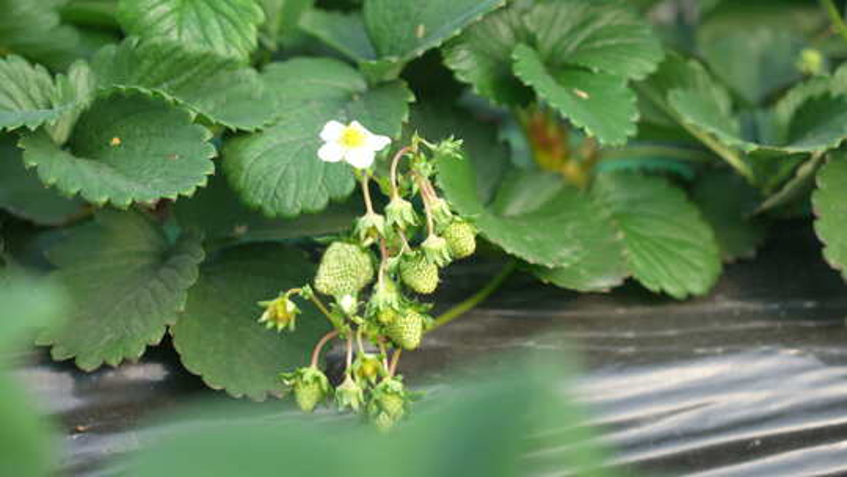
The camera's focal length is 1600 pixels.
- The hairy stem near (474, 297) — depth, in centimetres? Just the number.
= 67.0
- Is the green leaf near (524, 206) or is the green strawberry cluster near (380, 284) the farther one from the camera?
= green leaf
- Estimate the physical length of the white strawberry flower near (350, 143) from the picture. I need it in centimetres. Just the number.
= 2.3
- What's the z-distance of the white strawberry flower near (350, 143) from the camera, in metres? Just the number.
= 0.561
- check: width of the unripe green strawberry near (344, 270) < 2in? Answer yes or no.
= yes
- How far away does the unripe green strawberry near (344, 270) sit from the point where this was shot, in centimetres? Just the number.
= 54.5
